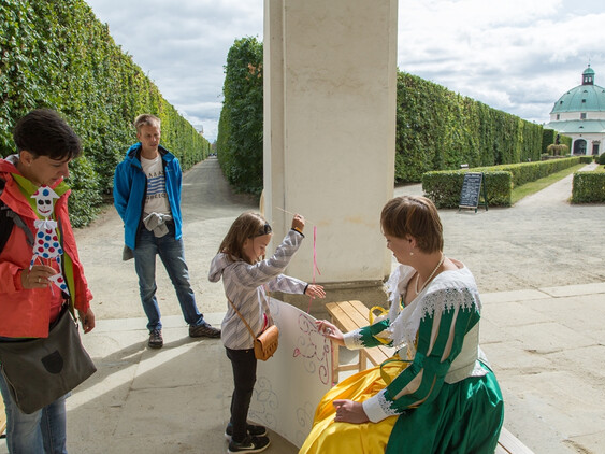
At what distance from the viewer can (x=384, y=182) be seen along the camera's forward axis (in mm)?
4102

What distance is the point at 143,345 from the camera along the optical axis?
163 inches

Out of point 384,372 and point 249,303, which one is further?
point 249,303

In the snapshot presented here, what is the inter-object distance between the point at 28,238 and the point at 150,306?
2329mm

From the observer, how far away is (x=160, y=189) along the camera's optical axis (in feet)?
13.2

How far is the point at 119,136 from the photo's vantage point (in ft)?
41.1

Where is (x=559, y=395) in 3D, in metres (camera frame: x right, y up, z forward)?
(1.79, -1.17, 3.26)

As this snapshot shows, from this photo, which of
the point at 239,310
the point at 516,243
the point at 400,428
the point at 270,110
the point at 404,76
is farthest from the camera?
the point at 404,76

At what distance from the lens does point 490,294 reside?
5.53m

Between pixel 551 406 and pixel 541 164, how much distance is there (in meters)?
26.3

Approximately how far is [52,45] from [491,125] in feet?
81.6

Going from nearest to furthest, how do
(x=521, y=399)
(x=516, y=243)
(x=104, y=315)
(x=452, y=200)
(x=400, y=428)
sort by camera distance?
(x=400, y=428), (x=521, y=399), (x=104, y=315), (x=516, y=243), (x=452, y=200)

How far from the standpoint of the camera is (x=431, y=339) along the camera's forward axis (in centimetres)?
167

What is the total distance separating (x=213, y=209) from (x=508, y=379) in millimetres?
10464

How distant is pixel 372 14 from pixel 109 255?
5557mm

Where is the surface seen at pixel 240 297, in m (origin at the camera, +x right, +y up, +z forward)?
(-0.33, -0.37, 2.52)

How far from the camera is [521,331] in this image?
172 inches

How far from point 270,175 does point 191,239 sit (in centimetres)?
529

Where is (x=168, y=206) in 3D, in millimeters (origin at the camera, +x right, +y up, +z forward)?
(-1143, 179, 4066)

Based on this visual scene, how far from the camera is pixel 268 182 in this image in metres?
4.27

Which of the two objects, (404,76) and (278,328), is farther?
(404,76)

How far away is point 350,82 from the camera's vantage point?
12.9 ft

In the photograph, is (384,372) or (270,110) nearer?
(384,372)
